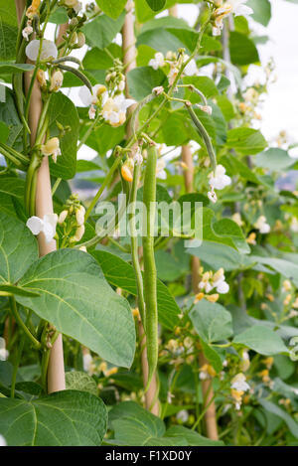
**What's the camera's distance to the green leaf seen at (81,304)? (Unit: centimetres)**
62.2 centimetres

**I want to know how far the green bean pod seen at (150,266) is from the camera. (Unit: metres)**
0.684 metres

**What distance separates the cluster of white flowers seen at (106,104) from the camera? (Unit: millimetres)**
709 millimetres

